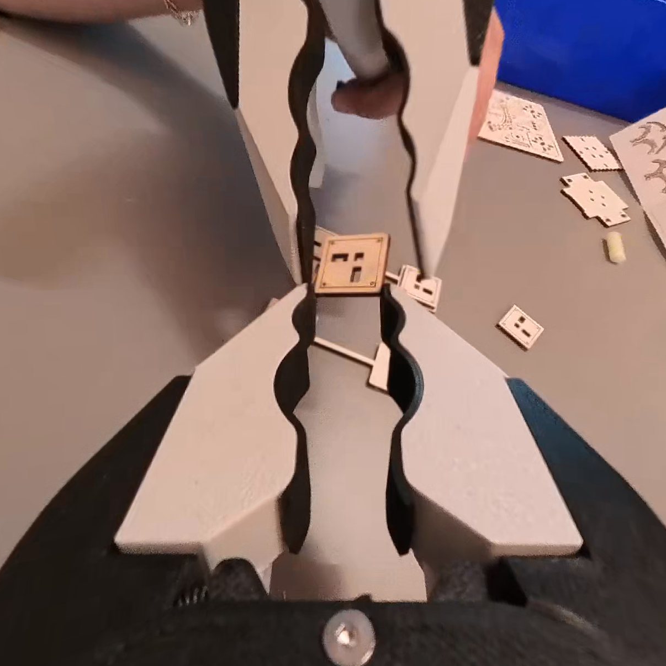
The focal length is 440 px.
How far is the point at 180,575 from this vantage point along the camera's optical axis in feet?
0.199

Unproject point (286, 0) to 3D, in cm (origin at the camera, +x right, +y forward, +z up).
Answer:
(-1.5, 14.8, 11.1)

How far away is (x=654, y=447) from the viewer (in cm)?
23.8

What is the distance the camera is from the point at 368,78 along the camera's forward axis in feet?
0.647

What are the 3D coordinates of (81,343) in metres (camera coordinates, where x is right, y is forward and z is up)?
(-0.104, 0.190, -0.004)

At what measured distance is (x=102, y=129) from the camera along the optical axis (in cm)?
26.0

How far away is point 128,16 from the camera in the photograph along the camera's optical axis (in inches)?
11.54

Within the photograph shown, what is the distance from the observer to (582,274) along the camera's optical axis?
304mm

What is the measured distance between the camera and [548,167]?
0.373 m

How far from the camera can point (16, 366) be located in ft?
0.586

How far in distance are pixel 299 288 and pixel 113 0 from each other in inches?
10.86

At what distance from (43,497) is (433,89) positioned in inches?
7.38

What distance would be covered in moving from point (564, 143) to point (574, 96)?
0.299 feet

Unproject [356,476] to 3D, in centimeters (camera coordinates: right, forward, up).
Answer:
(1.1, 18.9, -6.0)

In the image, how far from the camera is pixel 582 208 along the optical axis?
347 mm
